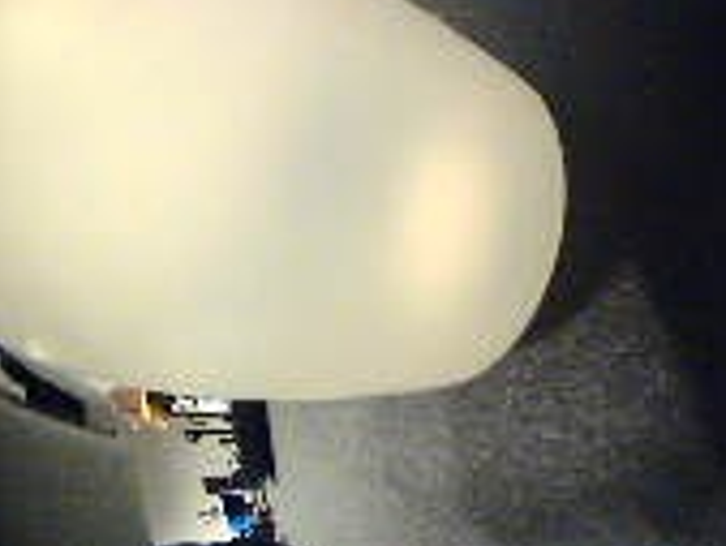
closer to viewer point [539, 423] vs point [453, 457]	Point [539, 423]
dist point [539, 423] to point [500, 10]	117 mm
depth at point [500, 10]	75 mm
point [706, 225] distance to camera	32 mm
